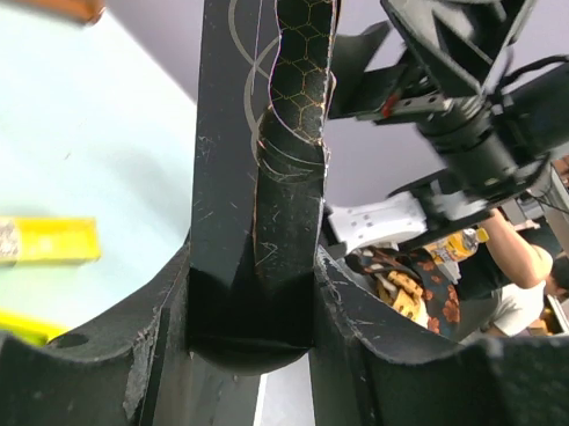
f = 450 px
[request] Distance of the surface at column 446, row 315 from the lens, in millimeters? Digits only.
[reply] 974
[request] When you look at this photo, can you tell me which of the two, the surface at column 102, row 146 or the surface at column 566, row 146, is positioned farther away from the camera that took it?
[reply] surface at column 102, row 146
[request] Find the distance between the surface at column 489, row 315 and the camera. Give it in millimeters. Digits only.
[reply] 2131
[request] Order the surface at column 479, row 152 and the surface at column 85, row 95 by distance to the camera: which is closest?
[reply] surface at column 479, row 152
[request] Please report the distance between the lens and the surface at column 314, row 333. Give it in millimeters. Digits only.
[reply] 115
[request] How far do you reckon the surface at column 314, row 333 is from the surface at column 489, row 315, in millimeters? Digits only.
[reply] 2262
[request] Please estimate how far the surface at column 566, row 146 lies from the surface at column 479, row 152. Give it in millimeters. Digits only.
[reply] 76
